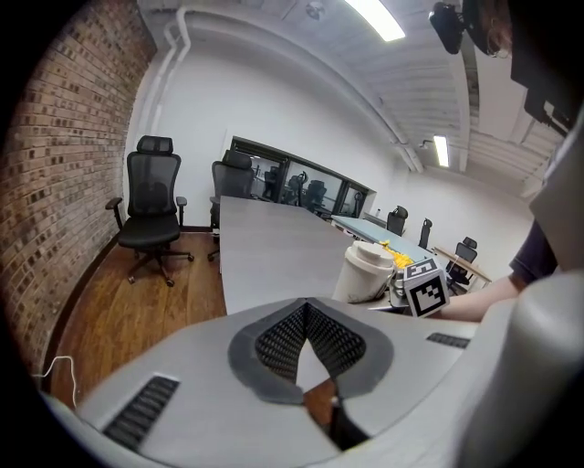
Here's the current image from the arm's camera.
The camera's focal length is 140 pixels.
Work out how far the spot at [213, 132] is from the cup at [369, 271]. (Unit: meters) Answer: About 1.991 meters
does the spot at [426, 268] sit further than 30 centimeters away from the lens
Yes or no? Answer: No
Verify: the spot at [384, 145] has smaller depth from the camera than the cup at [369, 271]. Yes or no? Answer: No
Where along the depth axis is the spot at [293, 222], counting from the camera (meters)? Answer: About 0.889 meters
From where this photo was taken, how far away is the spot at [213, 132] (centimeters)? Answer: About 127.0 centimeters
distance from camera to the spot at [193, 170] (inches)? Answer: About 52.8 inches
